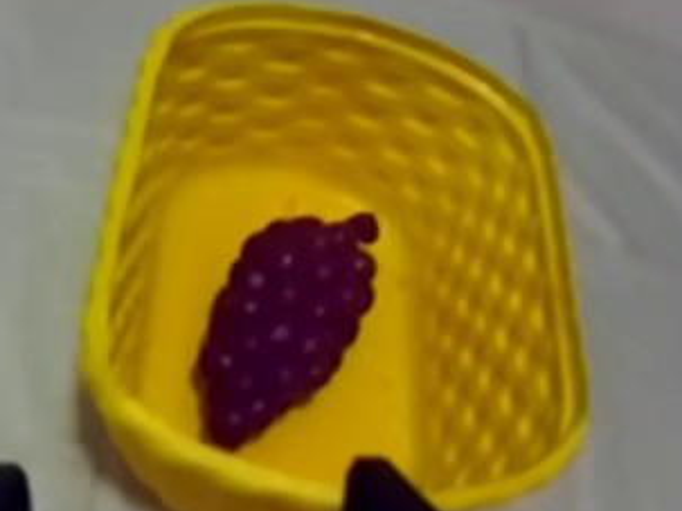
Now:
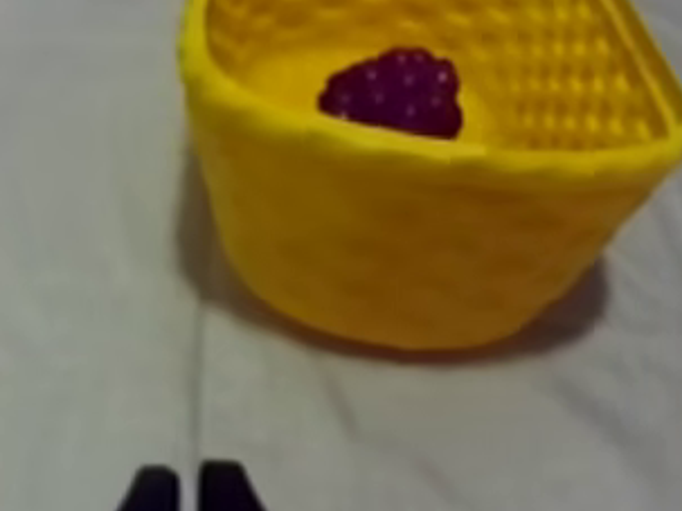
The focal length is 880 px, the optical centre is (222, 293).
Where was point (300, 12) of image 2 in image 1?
[231, 132]
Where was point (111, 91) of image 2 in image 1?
[28, 196]
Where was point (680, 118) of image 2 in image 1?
[577, 417]
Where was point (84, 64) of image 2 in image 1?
[4, 155]
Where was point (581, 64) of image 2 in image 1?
[506, 263]
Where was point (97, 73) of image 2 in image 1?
[17, 169]
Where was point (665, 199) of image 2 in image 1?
hidden
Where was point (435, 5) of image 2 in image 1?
[374, 140]
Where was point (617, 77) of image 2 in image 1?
[535, 308]
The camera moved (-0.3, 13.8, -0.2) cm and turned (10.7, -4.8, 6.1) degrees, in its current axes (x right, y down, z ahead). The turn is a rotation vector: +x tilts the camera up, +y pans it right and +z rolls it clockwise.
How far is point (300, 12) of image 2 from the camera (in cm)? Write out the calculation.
Match in image 1: (231, 132)
Lens distortion: too large to triangulate
Depth by eye ≈ 41.5 cm
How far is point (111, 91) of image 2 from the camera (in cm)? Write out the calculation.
Match in image 1: (28, 196)
Lens distortion: small
Without the rotation = (28, 196) rotated by (-10.7, 4.8, -6.1) degrees = (104, 378)
Disparity in y = 378 − 91 = 287 px
Pixels from centre = 378 − 293 = 85 px
Depth = (focal length × move down − pixels from centre × move ahead) ÷ disparity = (880 × 13.8 − 85 × (-0.2)) ÷ 287 = (12144 − (-17)) ÷ 287 = 12161 ÷ 287 = 42.4 cm
